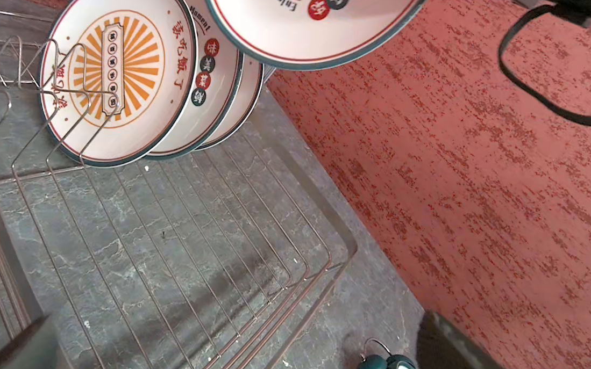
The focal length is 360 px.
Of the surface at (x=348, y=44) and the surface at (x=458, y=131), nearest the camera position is the surface at (x=348, y=44).
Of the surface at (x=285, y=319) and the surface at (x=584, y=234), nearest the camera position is the surface at (x=285, y=319).
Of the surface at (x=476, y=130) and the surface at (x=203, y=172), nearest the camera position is the surface at (x=203, y=172).
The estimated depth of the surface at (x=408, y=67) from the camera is 77 centimetres.
